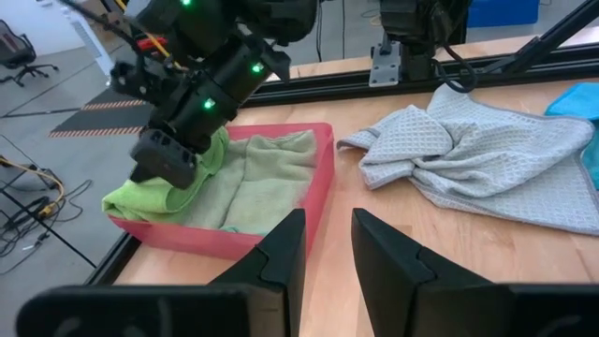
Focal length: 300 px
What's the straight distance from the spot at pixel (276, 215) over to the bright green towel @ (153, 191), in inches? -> 6.3 inches
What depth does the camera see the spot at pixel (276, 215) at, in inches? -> 13.3 inches
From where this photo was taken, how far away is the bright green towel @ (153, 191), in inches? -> 14.7 inches
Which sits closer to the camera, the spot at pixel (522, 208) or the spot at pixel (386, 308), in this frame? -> the spot at pixel (386, 308)
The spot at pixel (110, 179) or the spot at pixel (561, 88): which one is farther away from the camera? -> the spot at pixel (110, 179)
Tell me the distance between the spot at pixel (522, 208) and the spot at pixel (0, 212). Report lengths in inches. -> 119.7 inches
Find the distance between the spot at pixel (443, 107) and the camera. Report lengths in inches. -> 17.3 inches
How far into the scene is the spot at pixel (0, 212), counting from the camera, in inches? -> 85.0 inches
